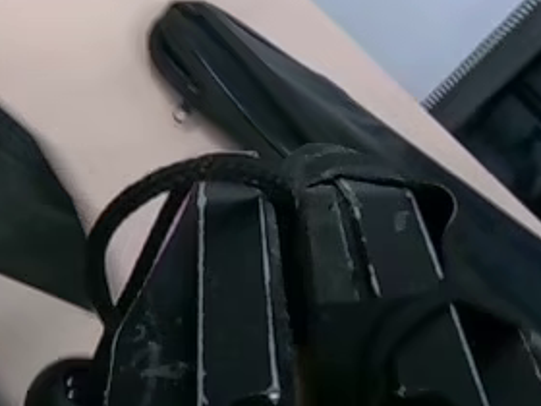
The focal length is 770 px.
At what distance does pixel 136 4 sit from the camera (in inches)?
18.48

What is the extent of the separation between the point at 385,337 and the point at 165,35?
39.2 cm

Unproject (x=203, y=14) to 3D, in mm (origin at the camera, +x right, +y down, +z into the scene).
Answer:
(-41, -114, 453)

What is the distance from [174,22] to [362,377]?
400 millimetres

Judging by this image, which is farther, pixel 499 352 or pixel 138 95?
pixel 138 95

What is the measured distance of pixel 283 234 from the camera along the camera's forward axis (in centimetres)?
8.1

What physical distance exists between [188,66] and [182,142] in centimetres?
5.0

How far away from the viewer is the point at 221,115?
0.43 m

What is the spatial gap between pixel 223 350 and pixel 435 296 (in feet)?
0.07

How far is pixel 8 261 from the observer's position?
0.15 meters

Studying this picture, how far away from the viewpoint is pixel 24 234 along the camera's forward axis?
0.15 meters

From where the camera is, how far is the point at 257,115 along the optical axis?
43.7 centimetres

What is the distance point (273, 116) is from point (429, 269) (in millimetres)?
371

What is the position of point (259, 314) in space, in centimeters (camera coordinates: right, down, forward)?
(-0.1, 0.9, 6.7)

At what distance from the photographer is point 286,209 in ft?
0.27

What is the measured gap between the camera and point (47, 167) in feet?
0.49

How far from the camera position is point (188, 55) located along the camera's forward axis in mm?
438

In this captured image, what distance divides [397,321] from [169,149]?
0.34m

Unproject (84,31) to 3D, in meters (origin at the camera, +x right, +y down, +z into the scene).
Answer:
(-0.106, -0.097, 0.420)
